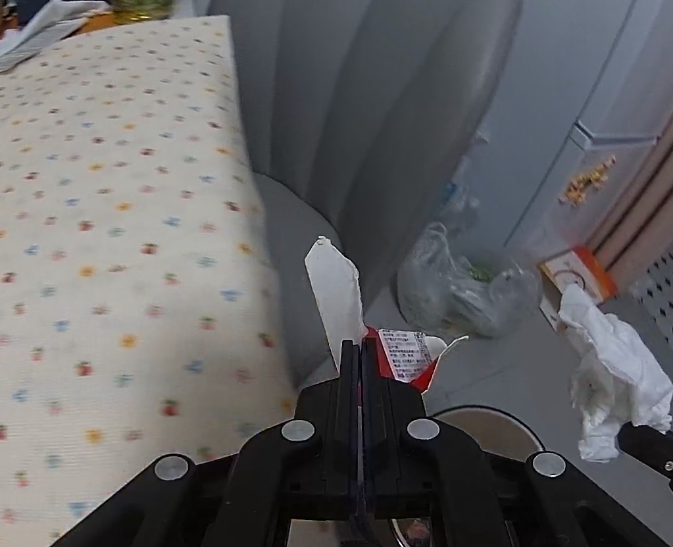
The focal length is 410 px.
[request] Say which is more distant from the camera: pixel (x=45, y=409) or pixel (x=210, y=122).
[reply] Pixel (x=210, y=122)
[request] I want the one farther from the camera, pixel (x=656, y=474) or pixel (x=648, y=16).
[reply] Pixel (x=656, y=474)
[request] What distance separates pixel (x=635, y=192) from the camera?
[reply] Approx. 39.1 in
